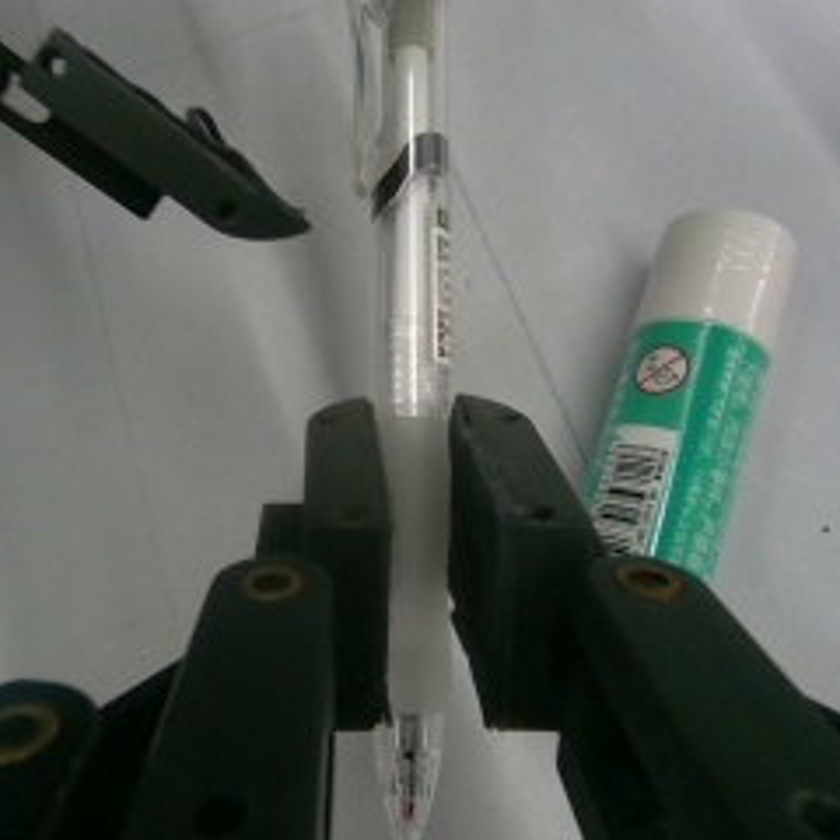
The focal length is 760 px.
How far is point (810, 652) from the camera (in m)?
0.14
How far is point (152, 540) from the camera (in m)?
0.17
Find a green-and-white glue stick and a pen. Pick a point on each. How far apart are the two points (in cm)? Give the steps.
Green-and-white glue stick: pixel (663, 477), depth ≈ 12.9 cm
Pen: pixel (414, 348), depth ≈ 9.0 cm
Difference across the image ≈ 4.9 cm
Depth difference = 12.9 - 9.0 = 3.9 cm
Straight-line distance = √(difference across the image² + depth difference²) = √(4.9² + 3.9²) = 6.3 cm
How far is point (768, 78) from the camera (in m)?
0.18
